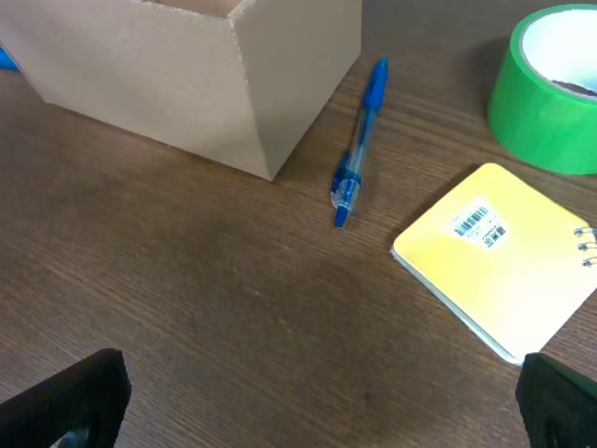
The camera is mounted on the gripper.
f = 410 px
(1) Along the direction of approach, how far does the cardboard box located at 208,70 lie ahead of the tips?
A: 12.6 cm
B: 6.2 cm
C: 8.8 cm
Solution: A
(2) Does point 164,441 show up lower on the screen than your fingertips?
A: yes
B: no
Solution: A
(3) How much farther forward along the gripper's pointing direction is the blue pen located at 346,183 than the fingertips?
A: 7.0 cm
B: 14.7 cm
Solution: B
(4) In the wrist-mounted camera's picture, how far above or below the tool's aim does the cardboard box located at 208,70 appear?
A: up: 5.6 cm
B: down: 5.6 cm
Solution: A
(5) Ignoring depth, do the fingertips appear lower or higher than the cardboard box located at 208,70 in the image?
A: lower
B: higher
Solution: A
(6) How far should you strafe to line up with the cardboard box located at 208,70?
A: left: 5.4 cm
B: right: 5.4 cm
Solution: A
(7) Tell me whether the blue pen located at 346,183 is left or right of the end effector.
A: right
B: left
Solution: A
